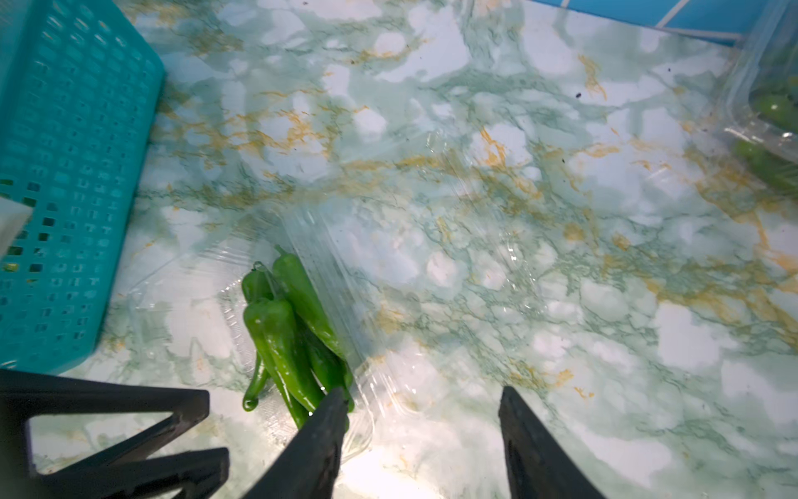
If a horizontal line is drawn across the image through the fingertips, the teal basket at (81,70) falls above it.
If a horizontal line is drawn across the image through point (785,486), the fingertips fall above it.
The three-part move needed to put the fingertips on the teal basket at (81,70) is 251 mm to the left, 104 mm up and 176 mm forward.
